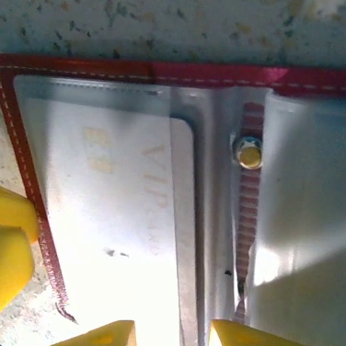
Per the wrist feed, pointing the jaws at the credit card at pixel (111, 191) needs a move up.
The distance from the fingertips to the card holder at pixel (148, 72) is 65 mm.
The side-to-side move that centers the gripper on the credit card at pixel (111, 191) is 16 mm to the left.
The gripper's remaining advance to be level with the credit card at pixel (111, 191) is 18 mm.
